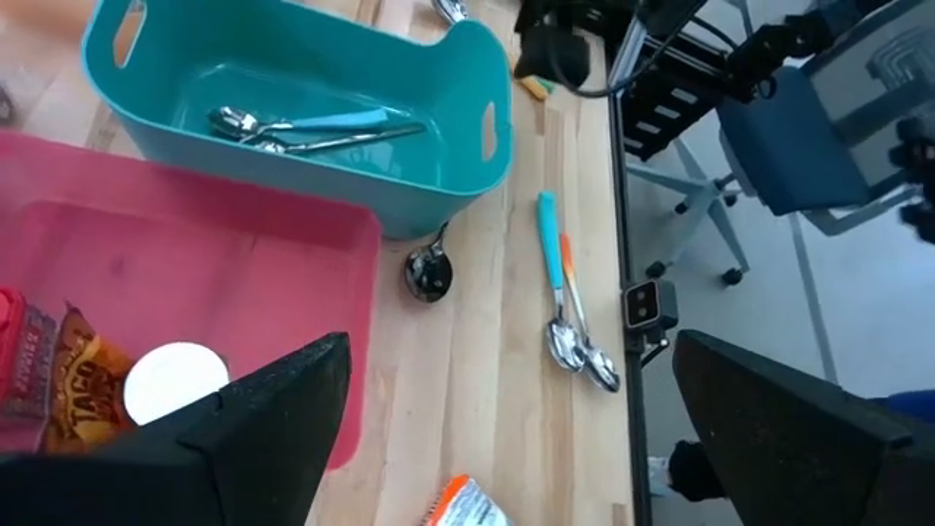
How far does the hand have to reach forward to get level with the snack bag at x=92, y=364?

4.4 in.

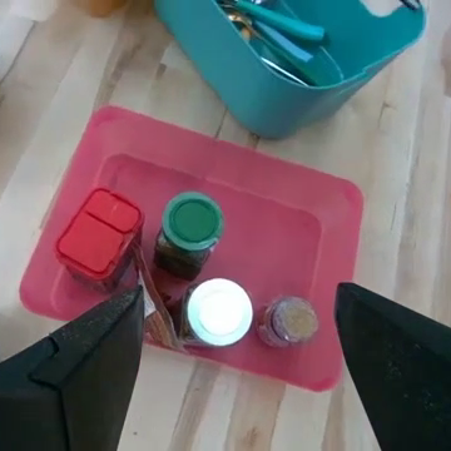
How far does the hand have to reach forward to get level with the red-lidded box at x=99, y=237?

7.2 in.

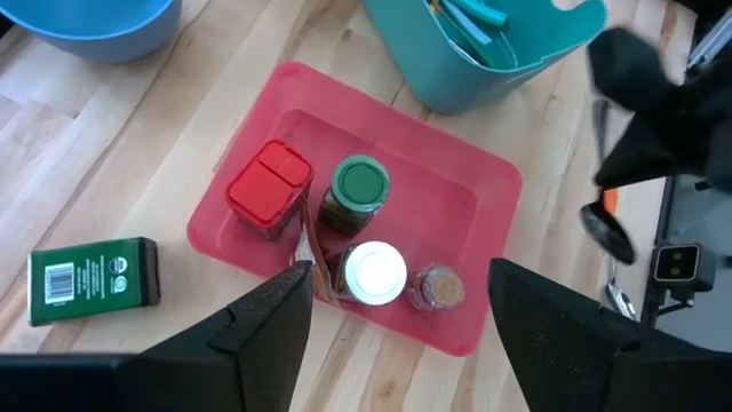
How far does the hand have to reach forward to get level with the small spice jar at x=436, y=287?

7.1 in.

